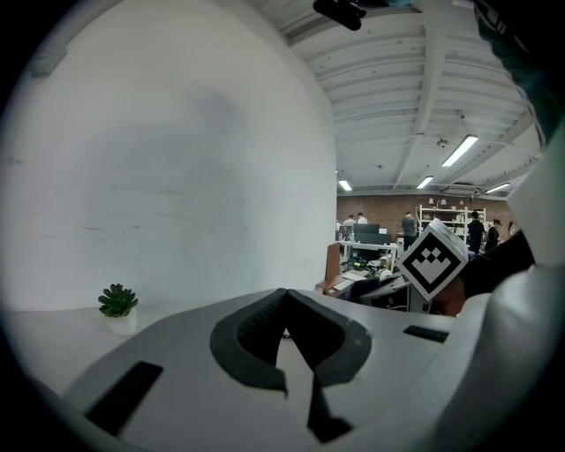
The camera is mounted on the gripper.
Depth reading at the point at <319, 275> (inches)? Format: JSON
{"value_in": 42.6}
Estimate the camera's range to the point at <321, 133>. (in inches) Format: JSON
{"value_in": 41.8}
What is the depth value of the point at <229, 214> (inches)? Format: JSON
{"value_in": 16.1}
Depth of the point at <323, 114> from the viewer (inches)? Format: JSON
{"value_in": 44.5}
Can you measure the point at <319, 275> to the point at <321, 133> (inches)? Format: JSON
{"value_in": 50.4}
